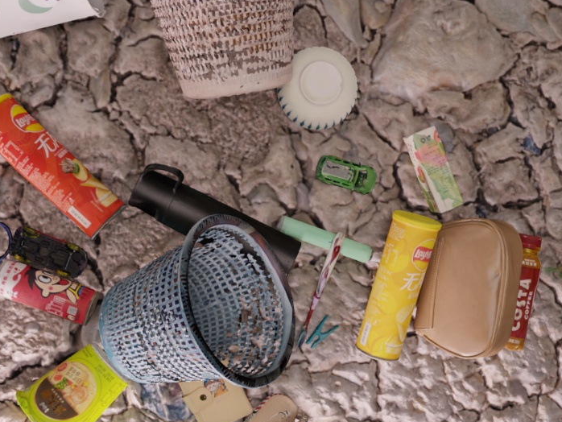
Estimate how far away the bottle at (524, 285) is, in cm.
112.4
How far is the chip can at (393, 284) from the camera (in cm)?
107.3
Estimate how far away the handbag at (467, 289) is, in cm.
108.4
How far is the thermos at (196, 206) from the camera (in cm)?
104.1
